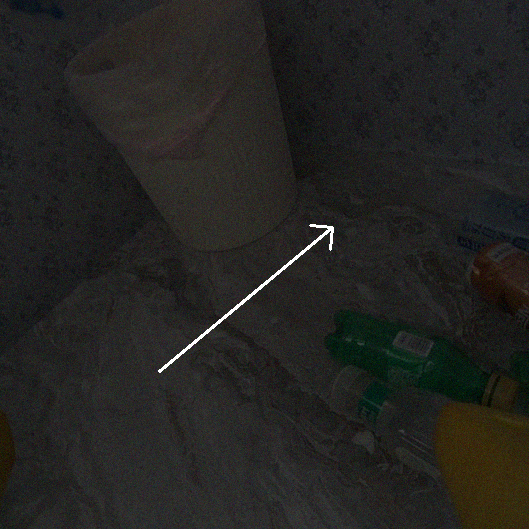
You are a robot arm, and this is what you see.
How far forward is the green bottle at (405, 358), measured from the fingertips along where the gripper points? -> 233 mm
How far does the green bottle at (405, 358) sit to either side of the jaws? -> Right: 162 mm
